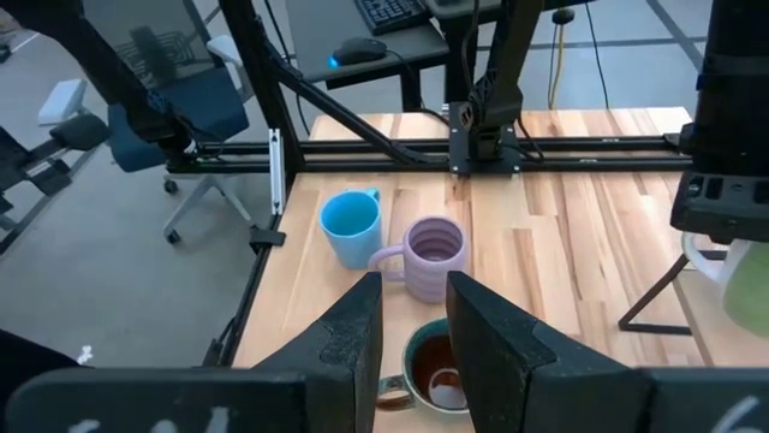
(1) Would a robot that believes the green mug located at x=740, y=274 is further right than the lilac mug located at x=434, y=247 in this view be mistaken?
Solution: no
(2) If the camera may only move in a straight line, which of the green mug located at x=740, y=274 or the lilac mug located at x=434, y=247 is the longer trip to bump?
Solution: the lilac mug
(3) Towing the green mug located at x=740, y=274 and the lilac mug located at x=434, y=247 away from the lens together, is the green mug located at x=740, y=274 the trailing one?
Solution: yes
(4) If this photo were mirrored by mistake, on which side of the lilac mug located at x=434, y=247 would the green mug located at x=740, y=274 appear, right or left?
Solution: left
